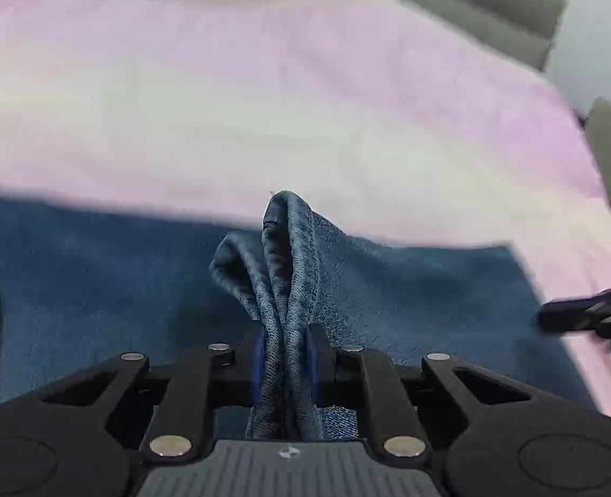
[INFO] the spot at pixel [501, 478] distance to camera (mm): 50
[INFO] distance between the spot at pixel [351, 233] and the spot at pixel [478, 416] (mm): 260
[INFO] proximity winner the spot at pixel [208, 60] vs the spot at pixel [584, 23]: spot at pixel [208, 60]
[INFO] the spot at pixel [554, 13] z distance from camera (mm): 982
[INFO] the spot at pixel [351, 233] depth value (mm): 323
